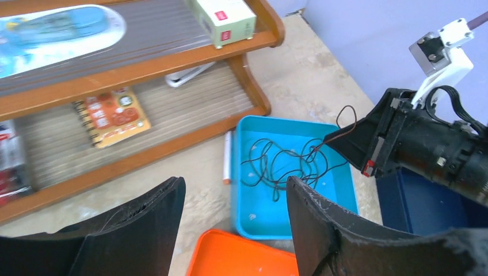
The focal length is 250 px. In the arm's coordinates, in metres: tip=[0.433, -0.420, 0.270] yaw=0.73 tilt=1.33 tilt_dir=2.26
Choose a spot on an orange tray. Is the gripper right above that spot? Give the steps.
Orange tray: at (228, 255)
Going straight down, the gripper lands at: (211, 229)
Offset right in the picture ≈ 0.030 m
Offset up in the picture ≈ -0.026 m
Picture right, in the arm's axes = (cos(yaw), sin(yaw)) = (cos(0.73), sin(0.73)) = (0.745, 0.667)
Picture up, in the arm's axes = (-sin(yaw), cos(yaw)) = (-0.667, 0.745)
Move = offset right * picture right + offset up * picture up = 0.030 * (0.745, 0.667) + (-0.026) * (-0.667, 0.745) = (0.040, 0.001) m
Goal = tip + move = (0.433, -0.420) + (0.040, 0.001) = (0.473, -0.419) m
Length of the move = sqrt(0.040^2 + 0.001^2) = 0.040 m
Lined up (within 0.02 m)? 0.040 >= 0.02, so no
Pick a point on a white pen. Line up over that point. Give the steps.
White pen: at (228, 145)
Going straight down, the gripper lands at: (211, 229)
Offset right in the picture ≈ 0.021 m
Offset up in the picture ≈ 0.144 m
Picture right, in the arm's axes = (cos(yaw), sin(yaw)) = (cos(0.73), sin(0.73)) = (0.745, 0.667)
Picture up, in the arm's axes = (-sin(yaw), cos(yaw)) = (-0.667, 0.745)
Move = offset right * picture right + offset up * picture up = 0.021 * (0.745, 0.667) + 0.144 * (-0.667, 0.745) = (-0.080, 0.121) m
Goal = tip + move = (0.433, -0.420) + (-0.080, 0.121) = (0.353, -0.299) m
Length of the move = sqrt((-0.080)^2 + 0.121^2) = 0.145 m
Lined up already (within 0.02 m)? 0.145 >= 0.02, so no
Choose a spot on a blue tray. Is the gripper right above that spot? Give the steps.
Blue tray: at (259, 218)
Going straight down, the gripper lands at: (211, 229)
Offset right in the picture ≈ 0.078 m
Offset up in the picture ≈ 0.027 m
Picture right, in the arm's axes = (cos(yaw), sin(yaw)) = (cos(0.73), sin(0.73)) = (0.745, 0.667)
Picture up, in the arm's axes = (-sin(yaw), cos(yaw)) = (-0.667, 0.745)
Move = offset right * picture right + offset up * picture up = 0.078 * (0.745, 0.667) + 0.027 * (-0.667, 0.745) = (0.040, 0.072) m
Goal = tip + move = (0.433, -0.420) + (0.040, 0.072) = (0.473, -0.348) m
Length of the move = sqrt(0.040^2 + 0.072^2) = 0.082 m
Lined up (within 0.02 m)? 0.082 >= 0.02, so no
